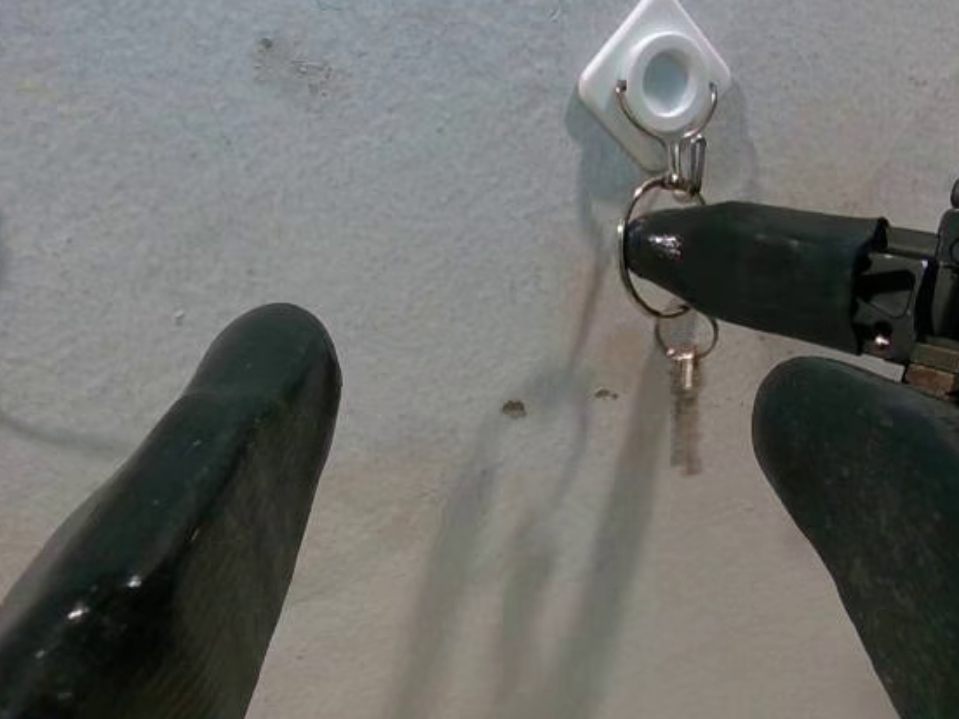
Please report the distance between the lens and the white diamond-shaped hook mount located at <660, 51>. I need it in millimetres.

208 mm

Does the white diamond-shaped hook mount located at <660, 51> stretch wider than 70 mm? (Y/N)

N

